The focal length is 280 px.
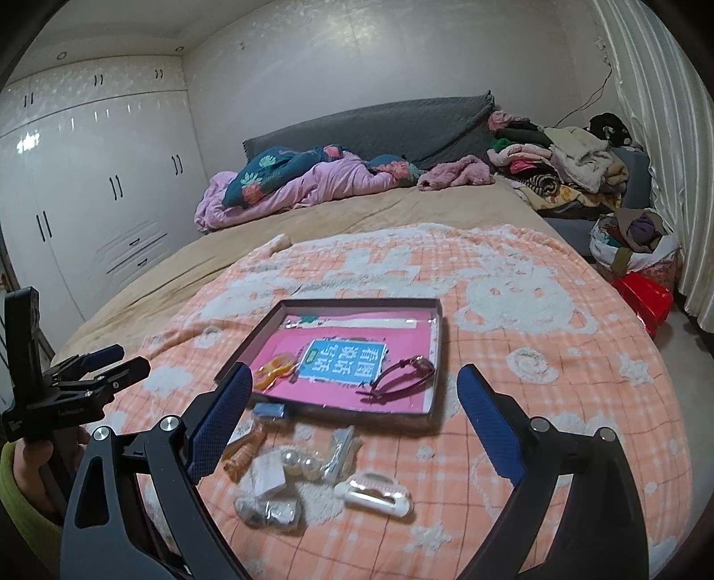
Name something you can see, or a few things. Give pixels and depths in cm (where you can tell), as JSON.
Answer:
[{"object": "maroon bracelet", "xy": [402, 375]}, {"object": "peach blanket", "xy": [558, 357], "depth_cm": 29.8}, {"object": "shallow box", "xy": [434, 357]}]

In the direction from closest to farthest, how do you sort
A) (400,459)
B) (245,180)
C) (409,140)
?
(400,459) < (245,180) < (409,140)

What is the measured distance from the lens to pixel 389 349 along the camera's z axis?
0.405 meters

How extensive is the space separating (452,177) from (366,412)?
1.424 meters

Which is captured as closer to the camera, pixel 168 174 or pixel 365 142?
pixel 365 142

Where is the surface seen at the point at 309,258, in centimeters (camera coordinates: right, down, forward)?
(-13.2, -10.4, 79.7)

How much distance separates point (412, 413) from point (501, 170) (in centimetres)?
175.5

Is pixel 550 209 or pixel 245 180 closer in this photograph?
pixel 550 209

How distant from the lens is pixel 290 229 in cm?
116.7

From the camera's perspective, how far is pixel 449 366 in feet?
1.130

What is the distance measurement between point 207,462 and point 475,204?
1155mm

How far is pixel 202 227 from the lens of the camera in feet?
5.373

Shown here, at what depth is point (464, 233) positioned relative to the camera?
28.28 inches

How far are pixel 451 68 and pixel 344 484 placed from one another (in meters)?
2.467

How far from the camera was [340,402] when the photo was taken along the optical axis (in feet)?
1.094

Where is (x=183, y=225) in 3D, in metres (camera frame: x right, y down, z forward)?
(-1.752, -0.690, 2.351)

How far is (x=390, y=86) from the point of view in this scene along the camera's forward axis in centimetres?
174.1

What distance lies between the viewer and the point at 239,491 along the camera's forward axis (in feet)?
0.775
